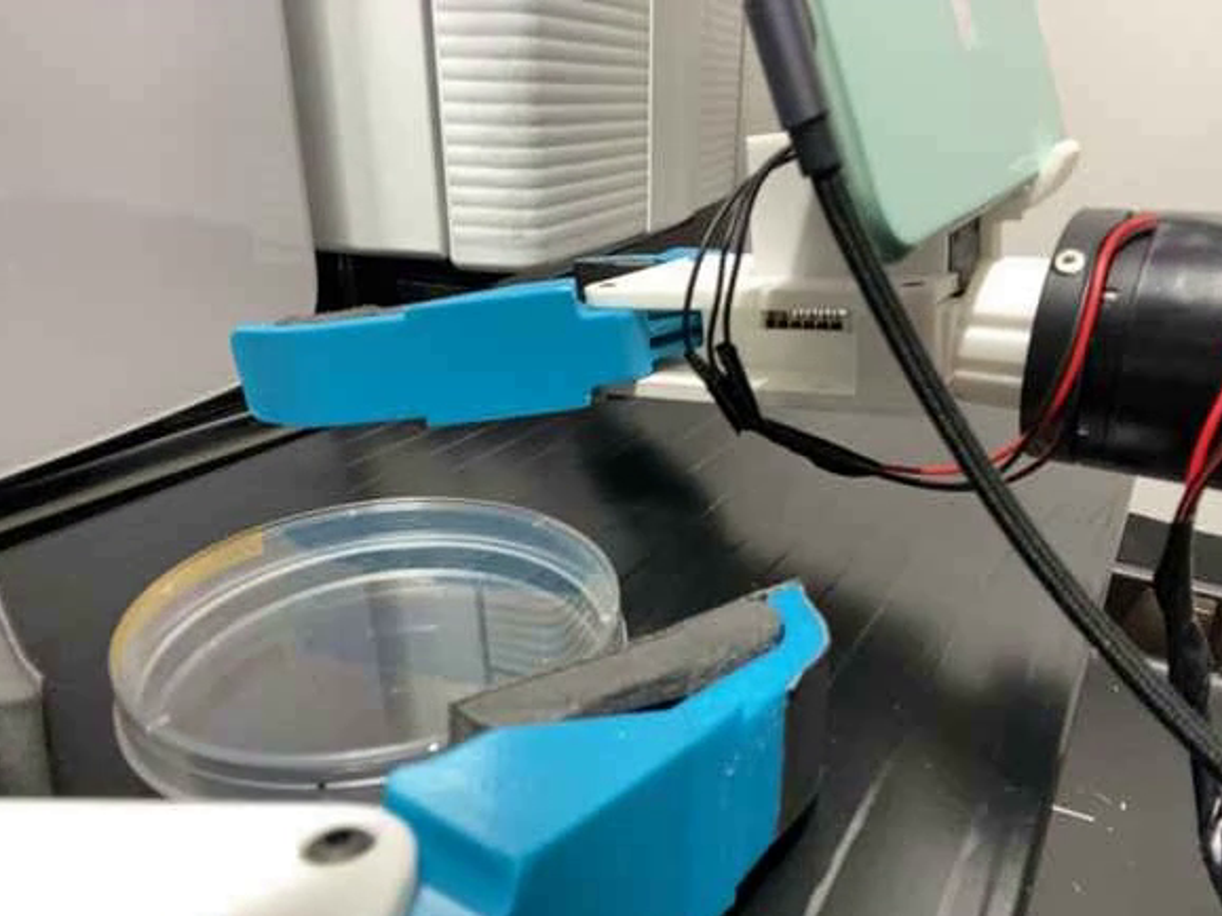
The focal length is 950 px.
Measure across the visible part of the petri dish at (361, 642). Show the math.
Physical size ≈ 9.1 cm
Edges: (111, 680), (621, 610)
Size in the image = √((621 - 111)² + (680 - 610)²) = 515 px
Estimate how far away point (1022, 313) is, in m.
0.208
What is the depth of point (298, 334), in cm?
24.6
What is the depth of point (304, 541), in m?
0.219
